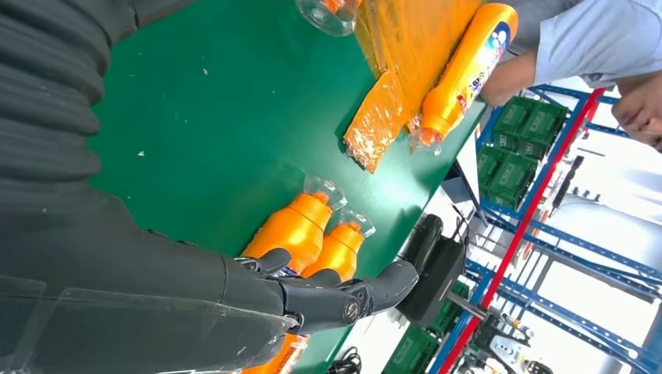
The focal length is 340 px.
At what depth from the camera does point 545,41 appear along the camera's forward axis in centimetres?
60.5

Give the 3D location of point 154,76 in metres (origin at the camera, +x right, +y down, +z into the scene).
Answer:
(-0.135, -0.088, 0.258)

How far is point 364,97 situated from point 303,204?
18.0cm

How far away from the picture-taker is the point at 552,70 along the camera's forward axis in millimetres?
641

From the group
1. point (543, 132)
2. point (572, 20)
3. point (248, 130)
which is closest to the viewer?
point (248, 130)

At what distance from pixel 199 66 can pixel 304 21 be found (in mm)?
126

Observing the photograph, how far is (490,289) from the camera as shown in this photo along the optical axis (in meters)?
2.082

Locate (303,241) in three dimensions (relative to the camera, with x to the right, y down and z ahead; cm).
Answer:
(-3.0, 5.9, 38.8)

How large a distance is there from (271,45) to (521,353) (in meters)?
3.660

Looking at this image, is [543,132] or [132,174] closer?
[132,174]

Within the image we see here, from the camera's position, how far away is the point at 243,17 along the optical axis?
29.4 cm

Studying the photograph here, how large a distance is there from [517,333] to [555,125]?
1.958m

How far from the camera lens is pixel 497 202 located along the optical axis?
242.5cm

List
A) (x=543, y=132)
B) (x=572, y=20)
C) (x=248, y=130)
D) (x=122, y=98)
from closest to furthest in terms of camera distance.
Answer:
(x=122, y=98) → (x=248, y=130) → (x=572, y=20) → (x=543, y=132)

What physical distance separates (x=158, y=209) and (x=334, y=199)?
0.196 meters

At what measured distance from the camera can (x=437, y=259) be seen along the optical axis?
0.909 m

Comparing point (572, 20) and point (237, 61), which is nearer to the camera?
point (237, 61)

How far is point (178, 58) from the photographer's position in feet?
0.875

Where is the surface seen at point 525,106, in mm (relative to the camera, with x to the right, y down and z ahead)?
(1534, -660, 2602)

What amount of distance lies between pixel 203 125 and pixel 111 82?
8.0 centimetres

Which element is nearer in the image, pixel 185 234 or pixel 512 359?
pixel 185 234

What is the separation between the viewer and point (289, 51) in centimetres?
34.5

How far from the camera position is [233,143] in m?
0.335
